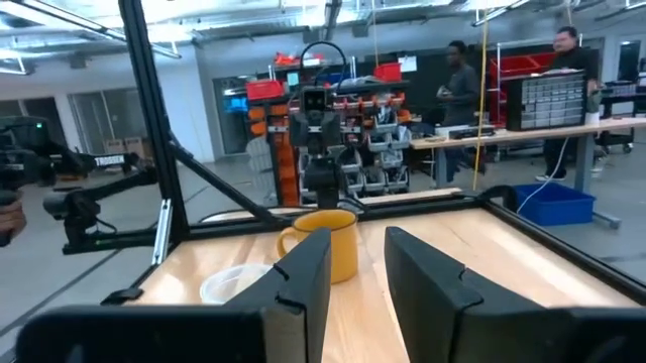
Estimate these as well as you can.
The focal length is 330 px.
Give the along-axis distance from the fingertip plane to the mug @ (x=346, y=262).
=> Close to 13.7 in.
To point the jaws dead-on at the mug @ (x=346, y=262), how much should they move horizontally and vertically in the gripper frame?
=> Go 0.9 in to the right and 9.5 in down.
